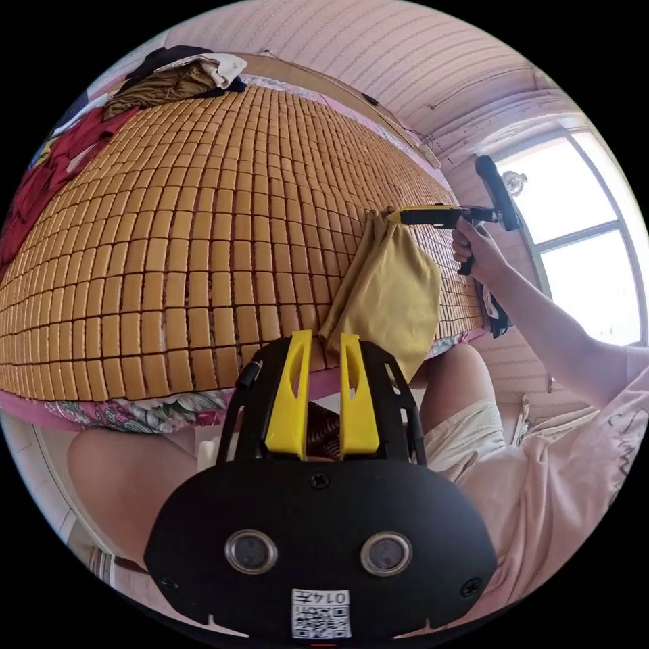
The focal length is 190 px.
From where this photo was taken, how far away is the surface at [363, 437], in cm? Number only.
6.3
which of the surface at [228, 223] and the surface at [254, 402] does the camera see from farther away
surface at [228, 223]
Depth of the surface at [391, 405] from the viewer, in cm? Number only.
7.5
